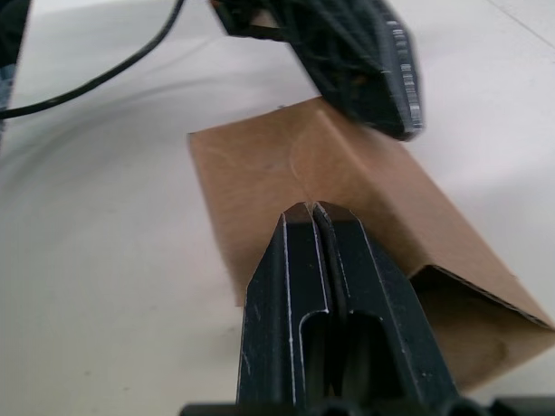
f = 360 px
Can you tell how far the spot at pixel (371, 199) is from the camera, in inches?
Somewhere near 3.6 inches.
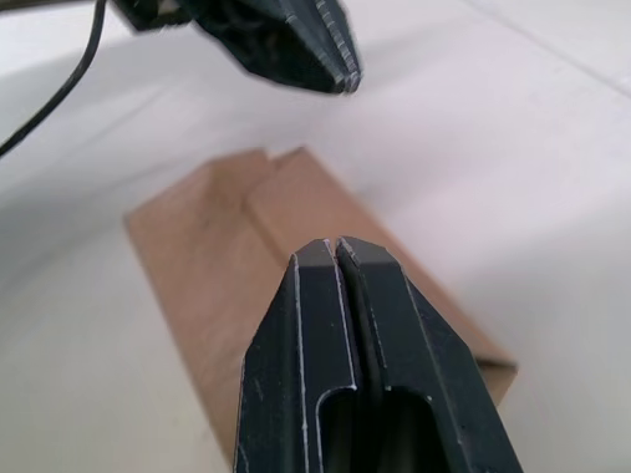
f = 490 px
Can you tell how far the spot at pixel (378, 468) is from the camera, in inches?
Somewhere near 2.5 inches.
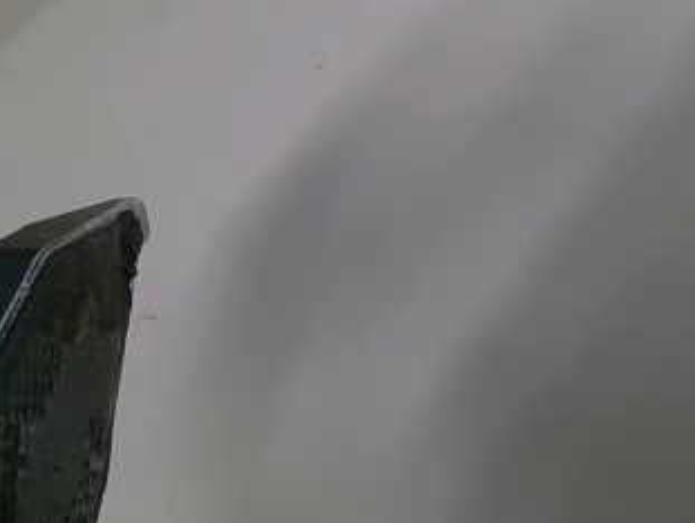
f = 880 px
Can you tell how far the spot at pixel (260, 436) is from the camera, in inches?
Somewhere near 4.9 inches.
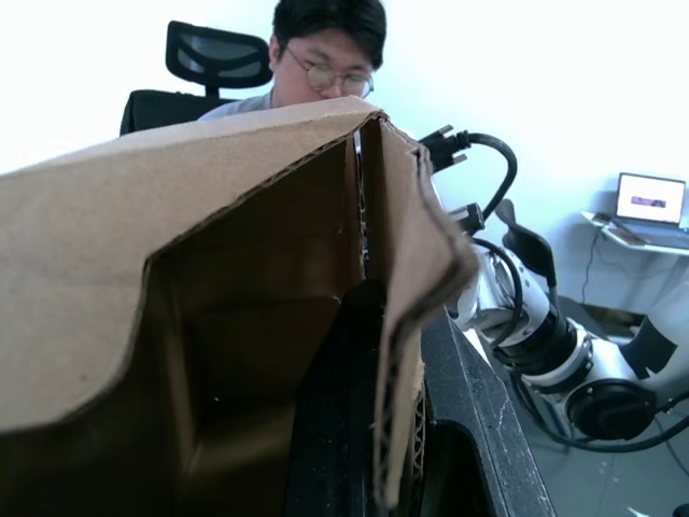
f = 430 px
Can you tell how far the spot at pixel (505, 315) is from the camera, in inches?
Somewhere near 12.3 inches.
